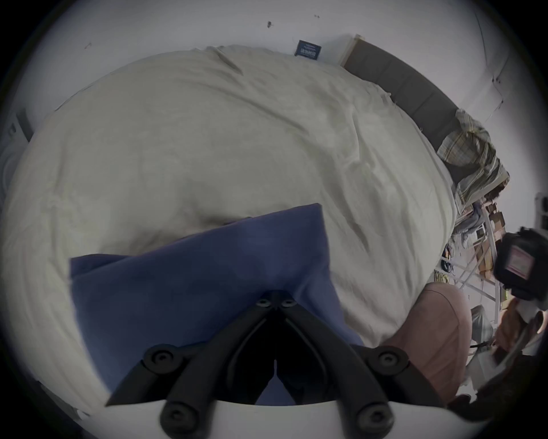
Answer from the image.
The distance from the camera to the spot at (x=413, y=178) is 313 mm.
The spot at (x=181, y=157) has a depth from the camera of 168 mm.
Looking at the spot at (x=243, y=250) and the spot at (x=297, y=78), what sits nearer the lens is the spot at (x=243, y=250).
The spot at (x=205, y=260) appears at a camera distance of 109 mm.
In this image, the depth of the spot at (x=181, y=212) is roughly 147 mm.
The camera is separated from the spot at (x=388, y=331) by 157 mm.
